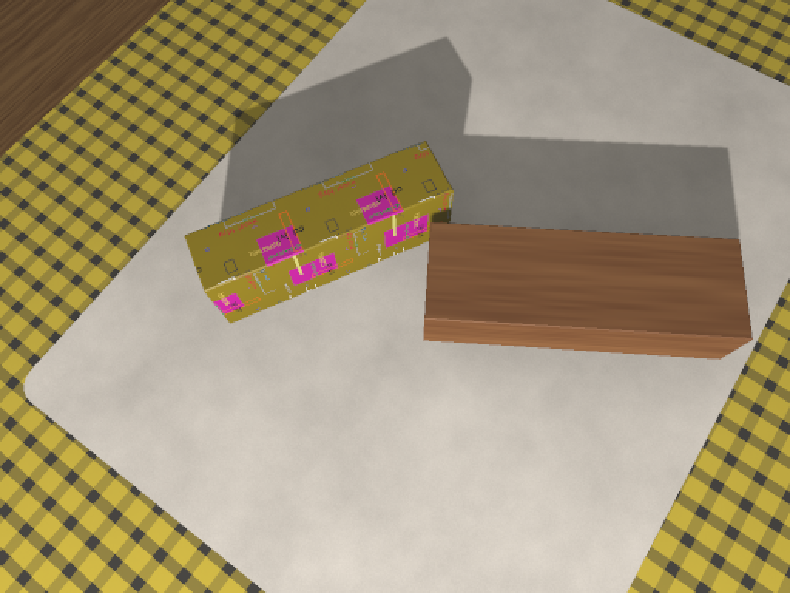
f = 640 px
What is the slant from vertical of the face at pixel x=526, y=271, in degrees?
90°.
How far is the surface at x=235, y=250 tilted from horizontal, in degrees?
0°.
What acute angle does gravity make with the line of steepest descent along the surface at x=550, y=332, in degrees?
2°.
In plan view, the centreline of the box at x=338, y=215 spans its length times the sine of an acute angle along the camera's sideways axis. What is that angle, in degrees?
69°.
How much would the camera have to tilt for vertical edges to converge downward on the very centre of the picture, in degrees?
21°.
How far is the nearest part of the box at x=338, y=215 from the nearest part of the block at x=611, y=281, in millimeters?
6 mm.
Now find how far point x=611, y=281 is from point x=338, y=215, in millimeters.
149 mm.
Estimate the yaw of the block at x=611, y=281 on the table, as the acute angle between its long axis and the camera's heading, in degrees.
82°.
